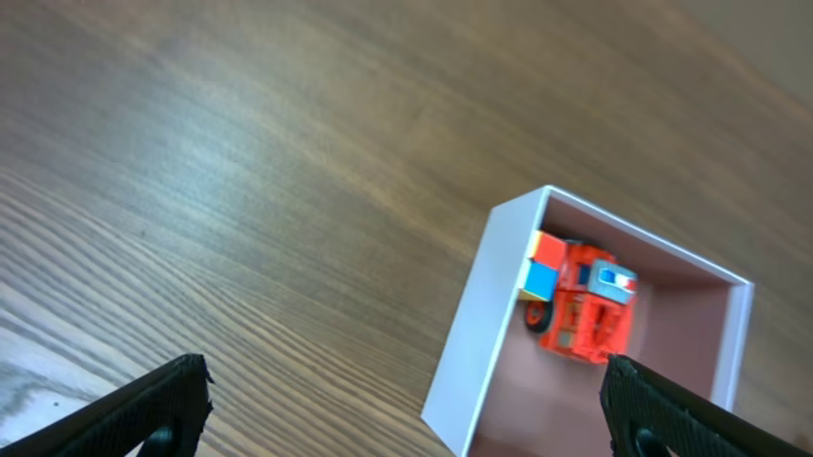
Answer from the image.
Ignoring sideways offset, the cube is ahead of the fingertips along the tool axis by 21 cm.
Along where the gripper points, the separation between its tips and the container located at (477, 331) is 17 cm.
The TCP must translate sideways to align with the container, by 5 cm to the right.
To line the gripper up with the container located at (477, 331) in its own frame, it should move 5 cm to the right and 13 cm down.
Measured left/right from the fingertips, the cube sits 11 cm to the right.
